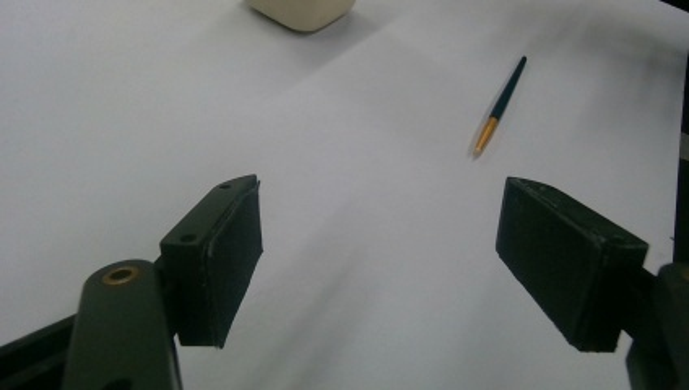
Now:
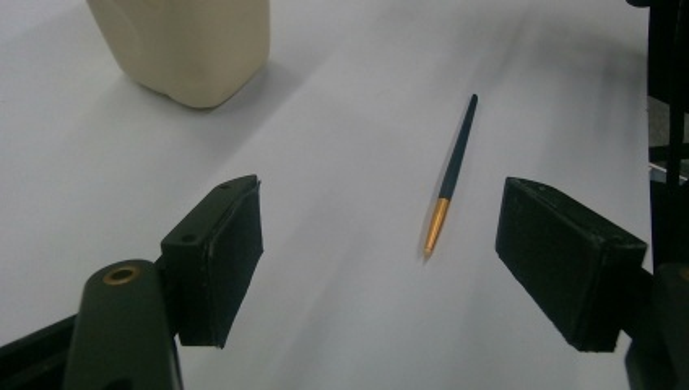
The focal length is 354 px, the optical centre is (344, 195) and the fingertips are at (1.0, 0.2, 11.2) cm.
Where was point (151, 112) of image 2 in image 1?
[259, 30]
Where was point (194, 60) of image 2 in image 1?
out of view
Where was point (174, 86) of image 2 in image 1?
[282, 7]
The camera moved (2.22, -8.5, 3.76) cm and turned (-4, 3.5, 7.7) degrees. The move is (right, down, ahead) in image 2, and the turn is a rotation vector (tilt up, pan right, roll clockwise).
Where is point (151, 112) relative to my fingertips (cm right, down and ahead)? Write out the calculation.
Match in image 1: (259, 30)
Lens distortion: small
Corrected for the turn = (259, 30) rotated by (4, -3.5, -7.7) degrees = (208, 11)
Parallax in y = 11 - 112 = -101 px
Pixels from centre = 11 - 195 = -184 px
Depth = (focal length * move down - pixels from centre * move ahead) / parallax = (354 * (-8.5) - (-184) * 3.76) / (-101) = (-3009 - (-691.84)) / (-101) = -2317.16 / (-101) = 22.9 cm
Right of the camera = (x - centre x) * depth / focal length = (151 - 344) * 22.9 / 354 = -12.5 cm
Down from the camera = (y - centre y) * depth / focal length = (112 - 195) * 22.9 / 354 = -5.4 cm
From the fingertips = (right, down, depth) - fingertips = (-12.5, -5.4, 22.9) - (1.0, 0.2, 11.2) = (-13.5, -5.6, 11.7) cm
Between the fingers? no
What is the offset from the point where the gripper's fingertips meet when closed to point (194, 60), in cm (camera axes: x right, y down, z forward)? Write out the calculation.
Match in image 1: out of view, so can't triangulate
Depth by eye ≈ 19.1 cm
Right of the camera = (x - centre x) * depth / focal length = (194 - 344) * 19.1 / 354 = -8.1 cm
Down from the camera = (y - centre y) * depth / focal length = (60 - 195) * 19.1 / 354 = -7.3 cm
From the fingertips = (right, down, depth) - fingertips = (-8.1, -7.3, 19.1) - (1.0, 0.2, 11.2) = (-9.1, -7.5, 7.9) cm
Between the fingers? no
